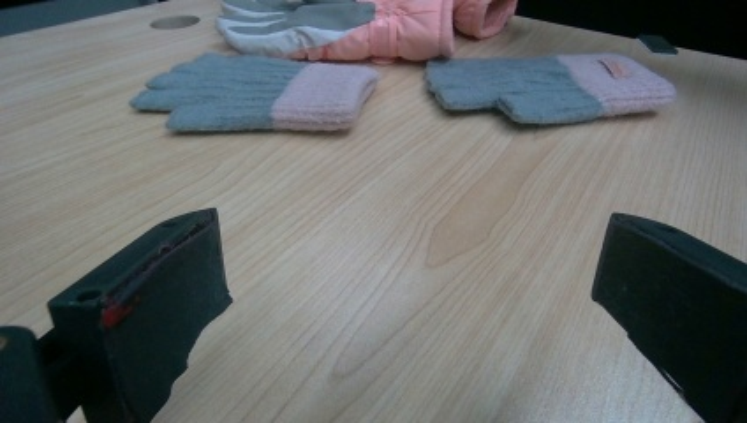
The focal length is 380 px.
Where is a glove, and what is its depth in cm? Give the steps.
Pixel: (584, 87)
Endpoints: (430, 89), (673, 89)
Span in pixels = 673 − 430 = 243 px
Real span ≈ 16.2 cm
Distance = focal length × real span ÷ span in pixels = 380 × 16.2 ÷ 243 = 25.3 cm
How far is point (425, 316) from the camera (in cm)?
14.3
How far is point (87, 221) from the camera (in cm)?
17.9
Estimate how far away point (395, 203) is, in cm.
19.0
